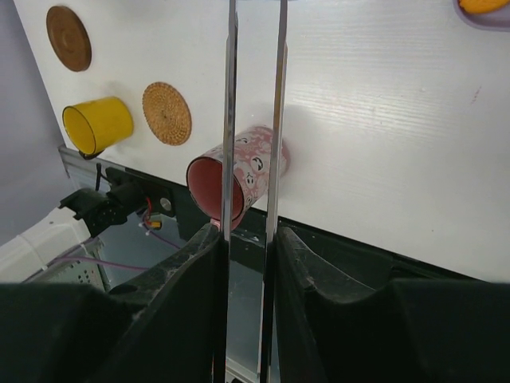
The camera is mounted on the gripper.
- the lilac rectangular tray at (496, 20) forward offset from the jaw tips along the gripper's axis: 191 millimeters
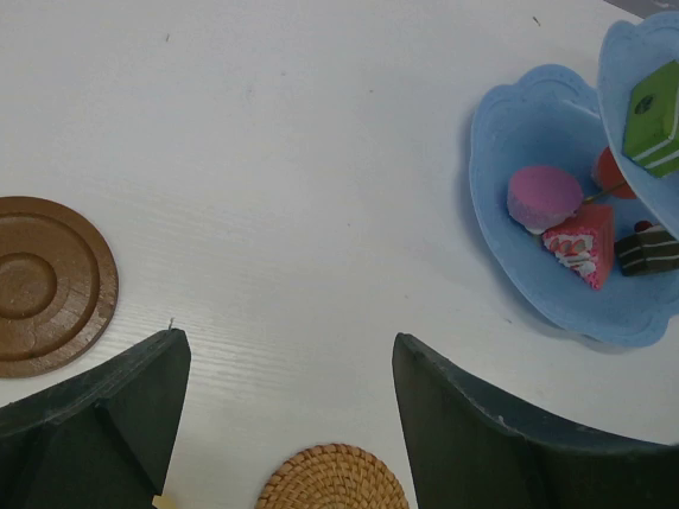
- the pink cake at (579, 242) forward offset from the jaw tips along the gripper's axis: 179 millimeters
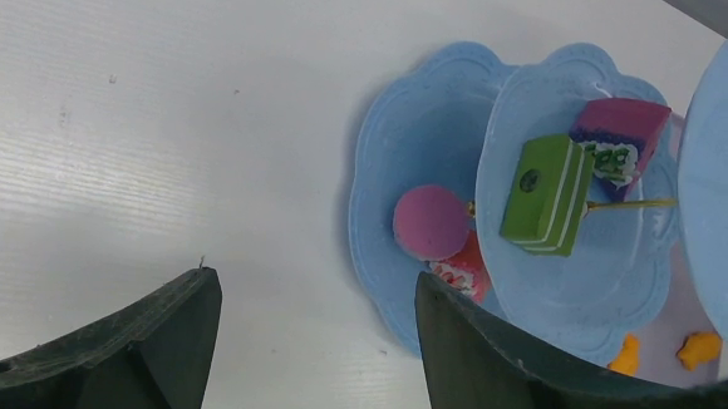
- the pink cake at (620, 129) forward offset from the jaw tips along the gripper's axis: 154 millimeters
